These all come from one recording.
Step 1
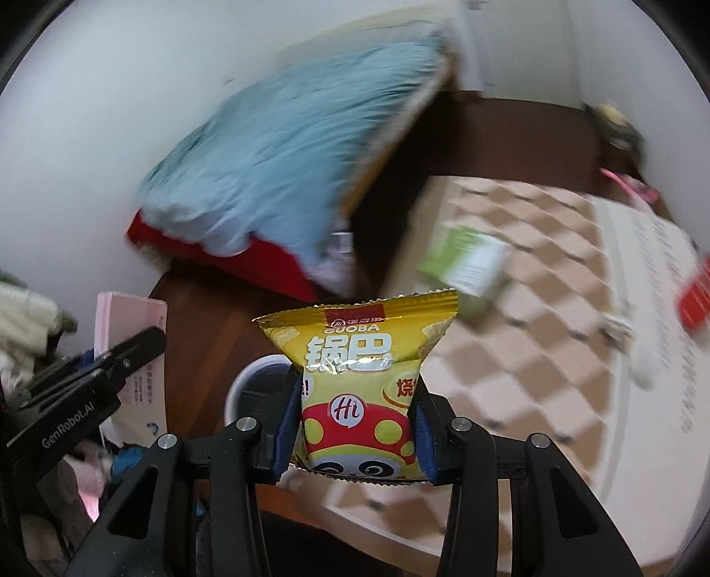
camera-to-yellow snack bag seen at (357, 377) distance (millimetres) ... 95
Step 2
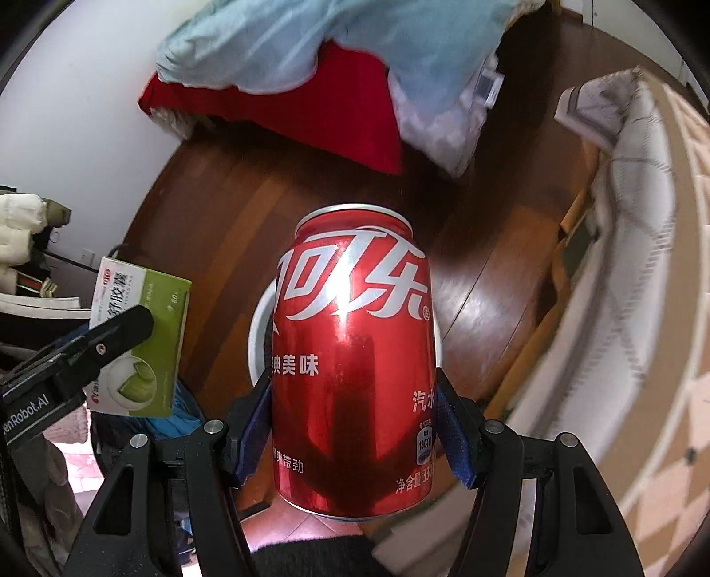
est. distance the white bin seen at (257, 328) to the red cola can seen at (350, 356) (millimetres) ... 305
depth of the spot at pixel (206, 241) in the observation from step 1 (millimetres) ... 765
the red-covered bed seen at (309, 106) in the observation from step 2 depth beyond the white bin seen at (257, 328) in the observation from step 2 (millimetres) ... 114
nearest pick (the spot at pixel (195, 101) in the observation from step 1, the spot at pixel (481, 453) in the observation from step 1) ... spot at pixel (481, 453) in the observation from step 1
